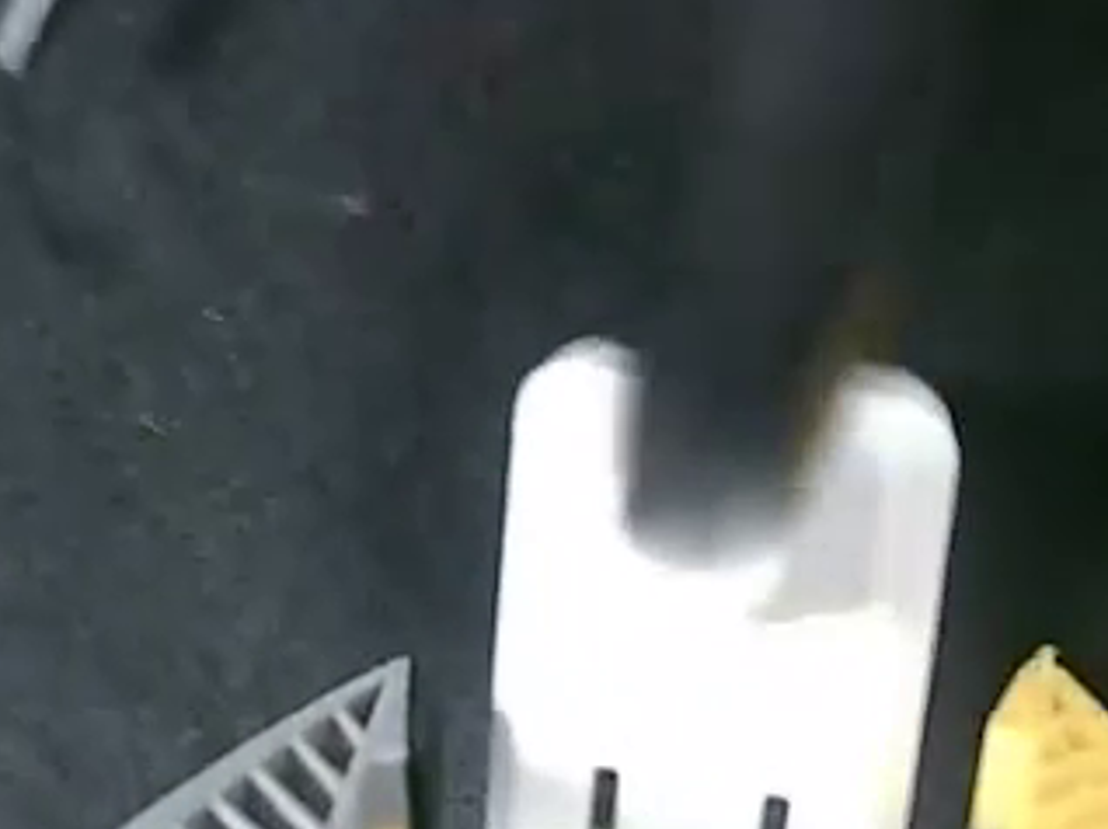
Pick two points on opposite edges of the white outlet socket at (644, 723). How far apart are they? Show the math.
True size ~ 2.9 cm
Endpoints: (497, 710), (913, 749)
Apparent size = sqrt((913 - 497)**2 + (749 - 710)**2) = 418 px
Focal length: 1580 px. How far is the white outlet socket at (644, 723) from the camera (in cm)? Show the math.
Depth = focal length * true size / apparent size = 1580 * 2.9 / 418 = 11.0 cm
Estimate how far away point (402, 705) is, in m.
0.12
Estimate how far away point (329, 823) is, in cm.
10.8
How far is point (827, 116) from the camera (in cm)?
12.2
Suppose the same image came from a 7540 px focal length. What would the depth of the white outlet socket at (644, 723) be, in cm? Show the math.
Depth = focal length * true size / apparent size = 7540 * 2.9 / 418 = 52.3 cm
